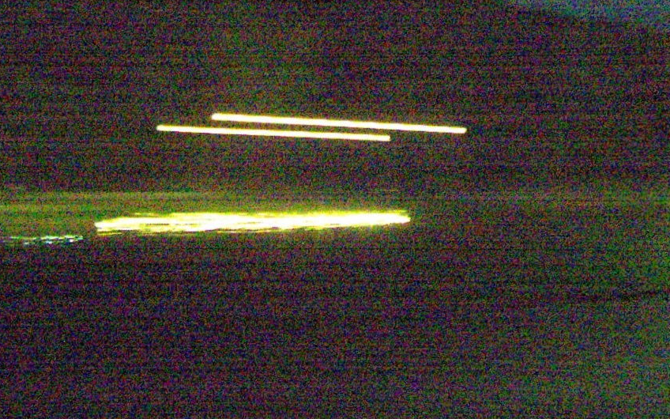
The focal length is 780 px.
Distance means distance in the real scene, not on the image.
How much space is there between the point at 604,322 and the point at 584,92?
44025 millimetres

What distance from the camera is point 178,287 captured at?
3.26 metres

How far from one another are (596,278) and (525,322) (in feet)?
2.70

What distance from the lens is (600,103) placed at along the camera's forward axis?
147 ft

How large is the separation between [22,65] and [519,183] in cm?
2330

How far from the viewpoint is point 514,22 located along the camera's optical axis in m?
65.1

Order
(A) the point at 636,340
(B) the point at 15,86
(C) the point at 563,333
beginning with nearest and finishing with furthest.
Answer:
(C) the point at 563,333, (A) the point at 636,340, (B) the point at 15,86

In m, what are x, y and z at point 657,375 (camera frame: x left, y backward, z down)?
(-1.83, -4.65, 0.91)

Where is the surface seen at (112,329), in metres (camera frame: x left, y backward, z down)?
(0.87, -2.99, 0.45)

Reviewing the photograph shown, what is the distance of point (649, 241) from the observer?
17.5 ft

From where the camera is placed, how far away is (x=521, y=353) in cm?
406

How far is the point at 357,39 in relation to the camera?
129 feet

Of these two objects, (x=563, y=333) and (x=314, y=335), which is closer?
(x=314, y=335)

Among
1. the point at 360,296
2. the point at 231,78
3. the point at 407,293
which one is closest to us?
the point at 360,296

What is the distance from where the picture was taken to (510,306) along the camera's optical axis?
4.27 m

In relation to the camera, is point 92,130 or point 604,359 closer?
point 604,359

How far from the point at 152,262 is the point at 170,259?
0.34 ft

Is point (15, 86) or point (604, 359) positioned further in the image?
point (15, 86)

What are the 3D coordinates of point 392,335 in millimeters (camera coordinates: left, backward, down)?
(-251, -3568, 543)

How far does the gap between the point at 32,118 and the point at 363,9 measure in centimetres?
2045

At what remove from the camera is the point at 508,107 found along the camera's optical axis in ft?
129

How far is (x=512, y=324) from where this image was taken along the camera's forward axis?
4002mm

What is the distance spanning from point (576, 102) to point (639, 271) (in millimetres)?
38759
